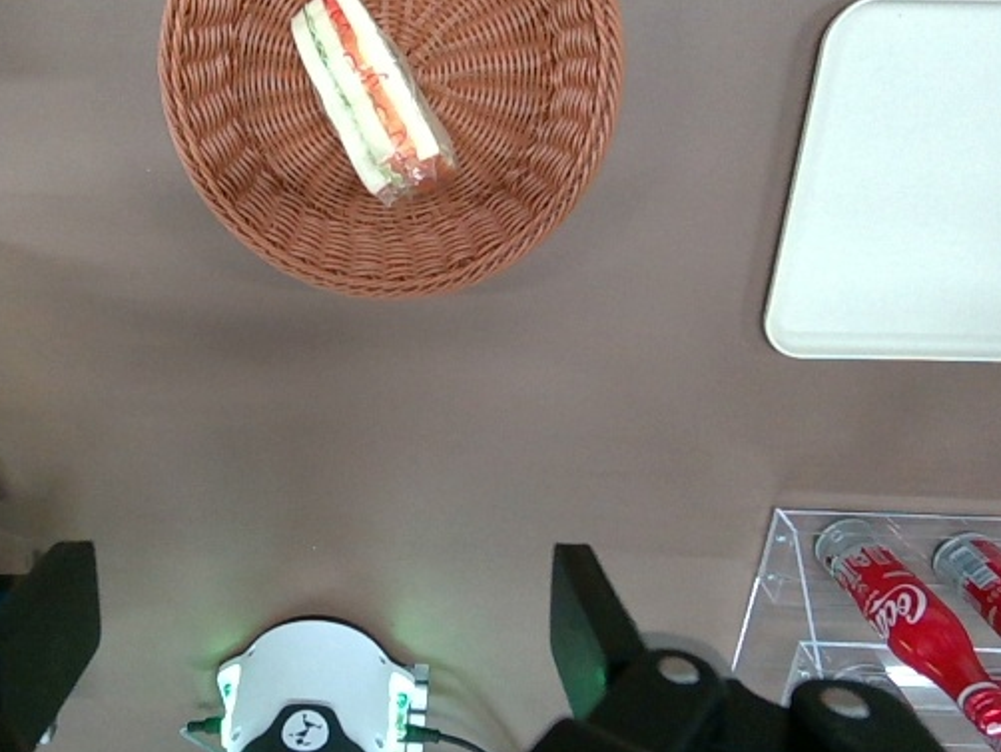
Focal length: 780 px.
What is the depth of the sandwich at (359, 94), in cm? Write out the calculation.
Actual size ~ 5.5 cm
Opposite edges: (325, 115), (405, 66)
Apparent size = sqrt((405 - 325)**2 + (115 - 66)**2) = 94 px
Depth = focal length * actual size / apparent size = 780 * 5.5 / 94 = 45.6 cm
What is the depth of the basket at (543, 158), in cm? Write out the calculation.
Actual size ~ 28.9 cm
Opposite edges: (158, 57), (621, 57)
Apparent size = 621 - 158 = 463 px
Depth = focal length * actual size / apparent size = 780 * 28.9 / 463 = 48.7 cm
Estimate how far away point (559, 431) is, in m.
0.643
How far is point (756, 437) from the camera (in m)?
0.642
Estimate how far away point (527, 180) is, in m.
0.538
